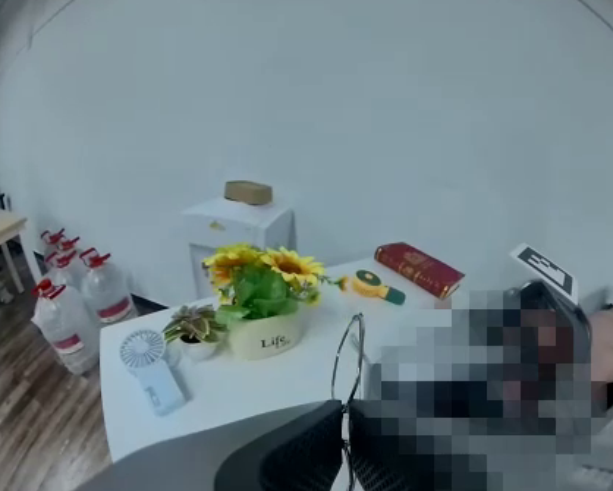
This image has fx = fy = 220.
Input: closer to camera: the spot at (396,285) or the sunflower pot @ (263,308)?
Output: The sunflower pot @ (263,308).
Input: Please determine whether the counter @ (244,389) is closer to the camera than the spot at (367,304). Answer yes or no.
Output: Yes.
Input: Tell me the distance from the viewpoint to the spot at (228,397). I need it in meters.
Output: ~0.260 m.
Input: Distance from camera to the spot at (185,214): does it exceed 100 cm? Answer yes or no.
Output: No.
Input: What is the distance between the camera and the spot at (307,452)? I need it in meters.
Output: ~0.063 m.
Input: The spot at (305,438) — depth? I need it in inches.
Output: ~2.5 in.
